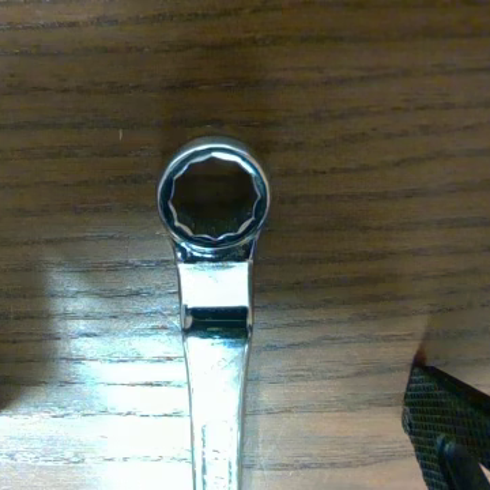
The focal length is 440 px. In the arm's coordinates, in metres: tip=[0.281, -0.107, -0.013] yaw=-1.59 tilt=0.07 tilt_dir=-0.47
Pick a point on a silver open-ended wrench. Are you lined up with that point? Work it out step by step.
Silver open-ended wrench: at (214, 226)
Where the gripper would land: (189, 405)
Gap right in the image ≈ 0.004 m
Gap up in the image ≈ 0.042 m
Image right, in the arm's axes = (cos(yaw), sin(yaw)) = (cos(-1.59), sin(-1.59)) = (-0.019, -1.000)
Image up, in the arm's axes = (-sin(yaw), cos(yaw)) = (1.000, -0.019)
Move = gap right × image right + gap up × image up = 0.004 × (-0.019, -1.000) + 0.042 × (1.000, -0.019) = (0.042, -0.005) m
Goal = tip + move = (0.281, -0.107) + (0.042, -0.005) = (0.323, -0.112) m
Length of the move = √(0.042² + (-0.005)²) = 0.042 m
Lined up (within 0.02 m)? 0.042 ≥ 0.02, so no
